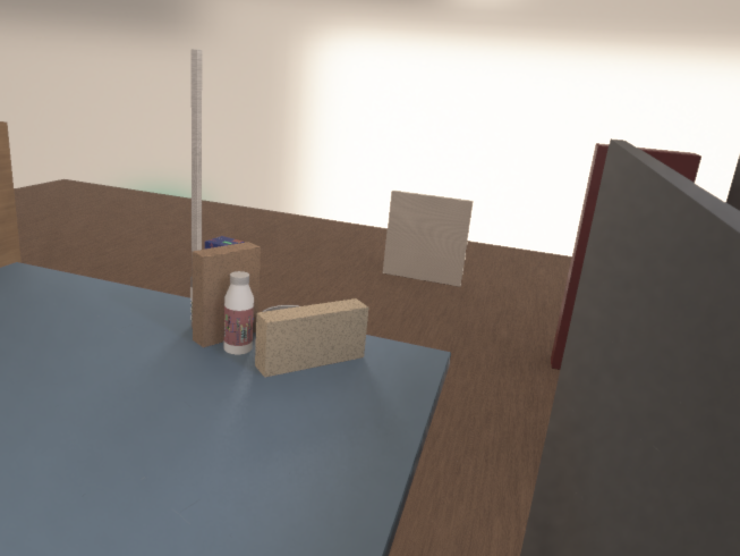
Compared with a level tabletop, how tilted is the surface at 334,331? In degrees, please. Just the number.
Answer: 90
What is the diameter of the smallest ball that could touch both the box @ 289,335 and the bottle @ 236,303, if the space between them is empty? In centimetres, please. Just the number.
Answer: 4.5
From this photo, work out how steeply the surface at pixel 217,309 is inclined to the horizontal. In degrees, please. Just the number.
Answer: 90
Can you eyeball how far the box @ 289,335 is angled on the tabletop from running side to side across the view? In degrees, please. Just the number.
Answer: 33
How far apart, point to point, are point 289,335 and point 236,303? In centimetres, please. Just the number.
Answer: 10.5
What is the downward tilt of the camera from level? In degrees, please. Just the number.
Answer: 19
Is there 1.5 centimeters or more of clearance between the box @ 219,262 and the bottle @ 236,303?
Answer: No.
